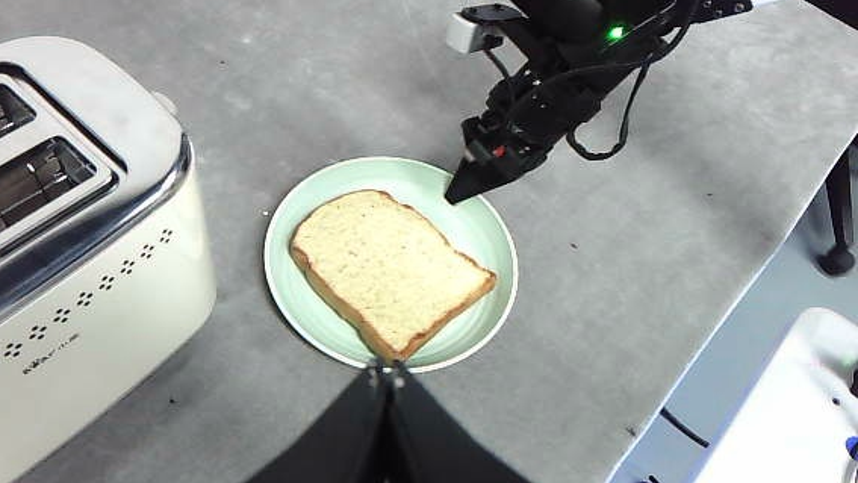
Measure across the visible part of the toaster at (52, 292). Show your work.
True size ≈ 24.9 cm
Edge pixels: (52, 38), (52, 450)
Apparent size = 450 − 38 = 412 px
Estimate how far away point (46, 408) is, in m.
0.395
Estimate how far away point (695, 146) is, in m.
0.669
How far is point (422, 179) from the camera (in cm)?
58.8
